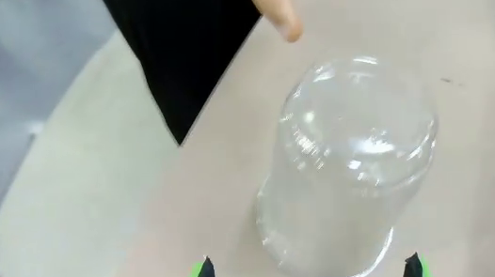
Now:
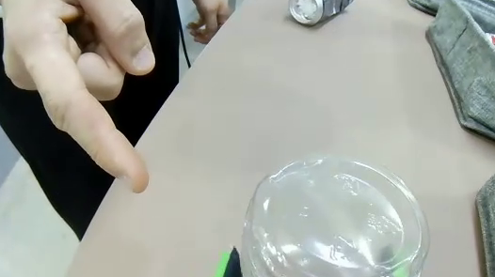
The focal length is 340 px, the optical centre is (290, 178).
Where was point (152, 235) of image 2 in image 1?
[280, 82]
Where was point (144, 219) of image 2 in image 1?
[272, 70]
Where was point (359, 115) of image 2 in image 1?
[451, 14]
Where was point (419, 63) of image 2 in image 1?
out of view
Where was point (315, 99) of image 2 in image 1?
out of view
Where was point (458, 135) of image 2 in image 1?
out of view
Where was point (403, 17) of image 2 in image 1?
out of view
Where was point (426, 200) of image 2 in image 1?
out of view
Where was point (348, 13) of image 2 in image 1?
out of view
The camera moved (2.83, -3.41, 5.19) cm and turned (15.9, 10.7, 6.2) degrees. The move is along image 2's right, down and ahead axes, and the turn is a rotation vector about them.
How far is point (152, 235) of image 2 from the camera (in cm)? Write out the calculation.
Same point in image 1: (280, 82)
Lens distortion: too large to triangulate
Depth ~ 20.2 cm
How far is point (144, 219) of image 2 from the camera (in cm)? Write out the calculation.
Same point in image 1: (272, 70)
Lens distortion: too large to triangulate
Depth ~ 20.8 cm
